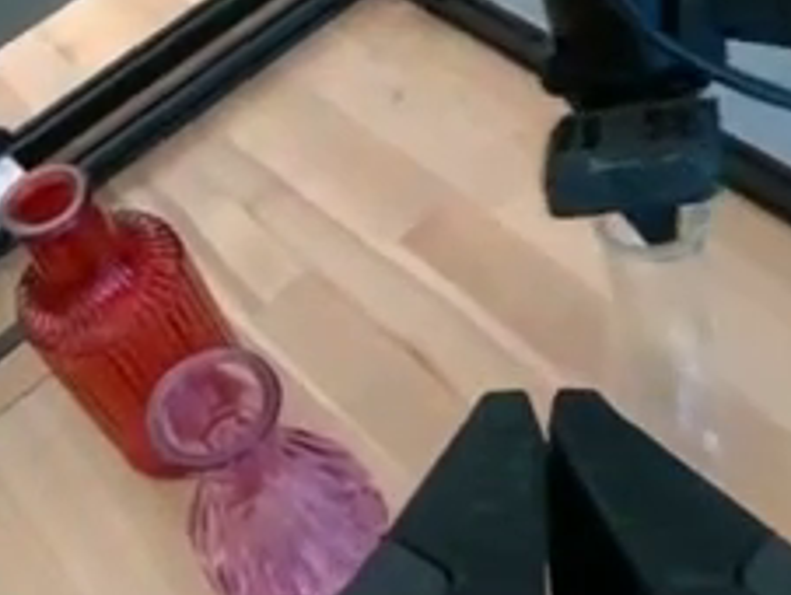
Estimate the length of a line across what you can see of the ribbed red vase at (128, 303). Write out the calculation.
Real span: about 5.8 cm
Opposite edges: (50, 368), (188, 255)
Span in pixels = sqrt((188 - 50)^2 + (368 - 255)^2) = 178 px
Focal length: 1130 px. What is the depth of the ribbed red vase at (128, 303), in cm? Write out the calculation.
Depth = focal length * real span / span in pixels = 1130 * 5.8 / 178 = 36.8 cm
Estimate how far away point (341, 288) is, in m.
0.656
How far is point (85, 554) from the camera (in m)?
0.579
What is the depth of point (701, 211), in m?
0.473
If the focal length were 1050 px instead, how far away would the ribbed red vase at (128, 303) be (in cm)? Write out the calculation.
Depth = focal length * real span / span in pixels = 1050 * 5.8 / 178 = 34.2 cm
